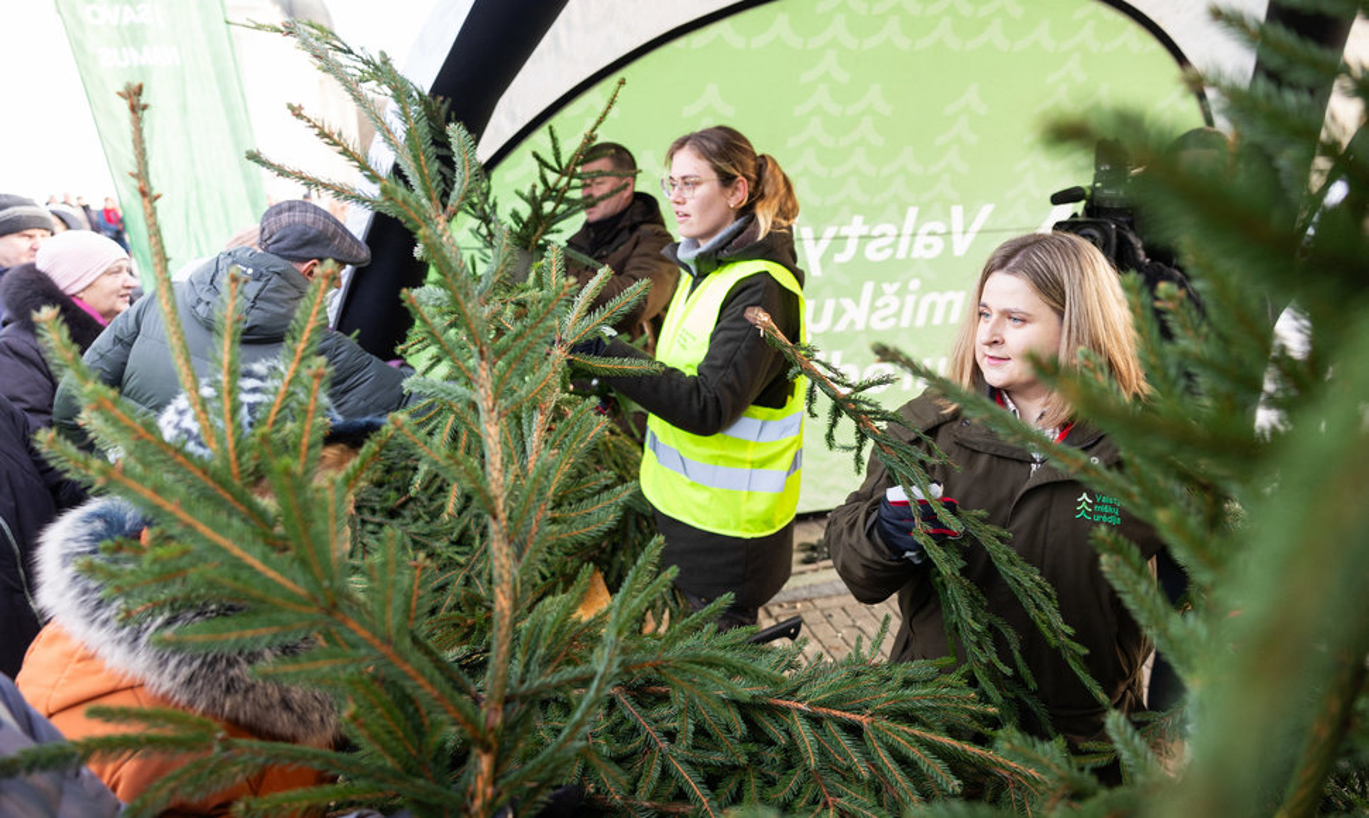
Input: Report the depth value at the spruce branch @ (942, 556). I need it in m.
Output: I'd estimate 1.17m.
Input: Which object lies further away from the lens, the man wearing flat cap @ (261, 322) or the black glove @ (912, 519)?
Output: Probably the man wearing flat cap.
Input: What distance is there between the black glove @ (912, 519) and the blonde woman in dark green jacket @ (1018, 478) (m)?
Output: It comes to 0.21m.
